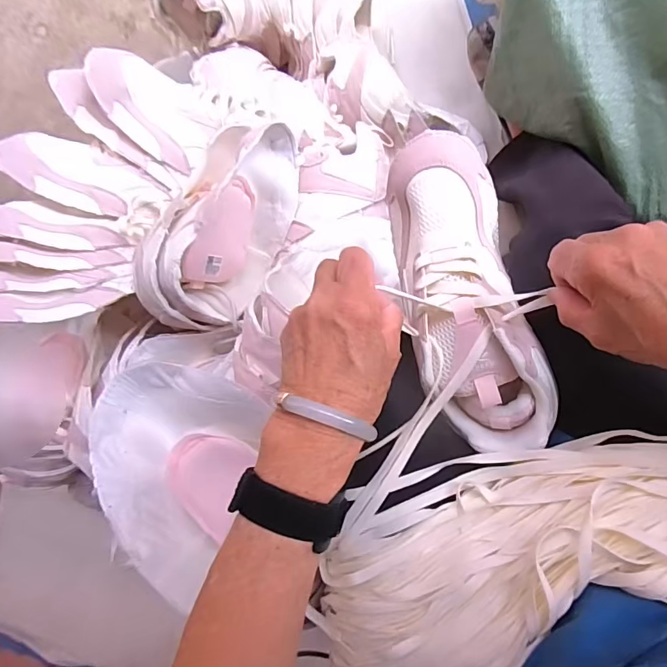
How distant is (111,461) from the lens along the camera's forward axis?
1.362 feet

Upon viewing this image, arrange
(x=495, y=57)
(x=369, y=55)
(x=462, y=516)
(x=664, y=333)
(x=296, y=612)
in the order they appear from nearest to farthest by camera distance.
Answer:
(x=664, y=333) → (x=296, y=612) → (x=462, y=516) → (x=495, y=57) → (x=369, y=55)

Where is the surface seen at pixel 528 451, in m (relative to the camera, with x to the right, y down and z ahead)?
(0.152, 0.092, 0.332)

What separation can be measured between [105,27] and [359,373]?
108.9 centimetres

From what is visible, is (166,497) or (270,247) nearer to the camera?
(166,497)

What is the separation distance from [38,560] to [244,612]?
857 mm

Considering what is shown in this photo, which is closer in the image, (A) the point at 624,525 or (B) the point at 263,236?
(A) the point at 624,525

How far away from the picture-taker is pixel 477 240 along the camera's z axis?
0.347 metres

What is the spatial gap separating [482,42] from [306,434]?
22.51 inches

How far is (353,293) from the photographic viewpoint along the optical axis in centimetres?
27.0

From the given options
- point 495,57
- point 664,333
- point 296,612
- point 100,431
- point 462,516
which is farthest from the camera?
point 495,57

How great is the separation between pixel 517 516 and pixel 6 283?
1.780 feet

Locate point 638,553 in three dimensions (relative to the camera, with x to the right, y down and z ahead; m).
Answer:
(0.189, 0.137, 0.250)

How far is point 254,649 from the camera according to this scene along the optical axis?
231 mm

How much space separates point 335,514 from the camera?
10.31 inches

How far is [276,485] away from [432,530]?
5.69 inches

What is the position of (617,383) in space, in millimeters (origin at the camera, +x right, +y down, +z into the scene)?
(213, 38, 314)

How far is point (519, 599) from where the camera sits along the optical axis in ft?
0.937

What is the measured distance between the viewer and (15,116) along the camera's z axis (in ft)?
3.535

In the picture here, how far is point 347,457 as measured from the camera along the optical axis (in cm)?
26.1

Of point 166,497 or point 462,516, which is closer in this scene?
point 462,516

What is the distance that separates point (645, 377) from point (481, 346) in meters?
0.121

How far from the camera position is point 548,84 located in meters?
0.495
